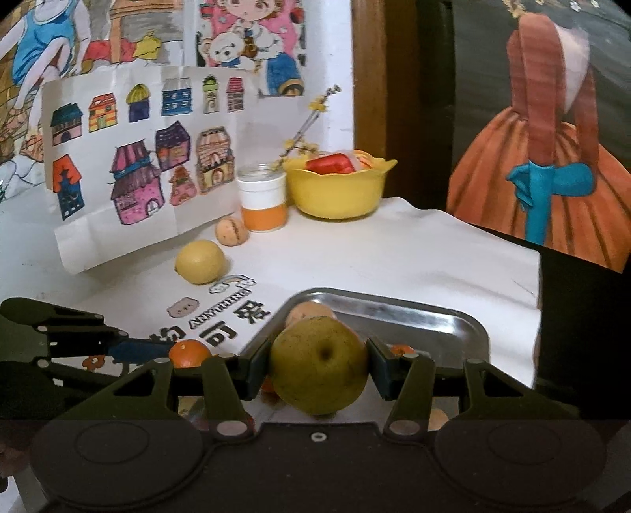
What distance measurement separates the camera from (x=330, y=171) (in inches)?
18.84

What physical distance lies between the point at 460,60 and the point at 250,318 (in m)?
0.76

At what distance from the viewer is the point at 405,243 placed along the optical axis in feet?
1.47

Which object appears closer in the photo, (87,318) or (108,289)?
(87,318)

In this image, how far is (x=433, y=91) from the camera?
0.63 metres

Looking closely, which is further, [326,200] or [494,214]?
[494,214]

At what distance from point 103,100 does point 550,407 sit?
0.46 metres

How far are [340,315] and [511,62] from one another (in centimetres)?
73.1

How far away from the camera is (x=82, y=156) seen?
25.8cm

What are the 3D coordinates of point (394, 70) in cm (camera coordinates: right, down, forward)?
(16.4, -43.8, 51.5)

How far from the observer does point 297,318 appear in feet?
0.80

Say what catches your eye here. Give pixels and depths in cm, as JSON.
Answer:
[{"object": "yellow-green pear", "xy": [320, 365], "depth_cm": 11.3}, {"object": "lemon", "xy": [200, 261], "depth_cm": 33.1}, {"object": "tan fruit", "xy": [232, 231], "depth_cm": 43.3}, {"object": "white-and-orange jar", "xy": [263, 203], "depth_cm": 46.0}, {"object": "yellow bowl", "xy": [339, 193], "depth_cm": 46.6}, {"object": "desk", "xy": [394, 257], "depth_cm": 41.0}]

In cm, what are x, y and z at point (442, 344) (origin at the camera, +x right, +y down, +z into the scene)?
(11.4, 6.6, 24.9)

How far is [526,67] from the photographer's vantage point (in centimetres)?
44.4

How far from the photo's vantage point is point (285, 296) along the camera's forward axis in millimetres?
334

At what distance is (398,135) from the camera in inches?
24.00

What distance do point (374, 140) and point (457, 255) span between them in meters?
0.32

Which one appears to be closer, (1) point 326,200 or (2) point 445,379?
(2) point 445,379
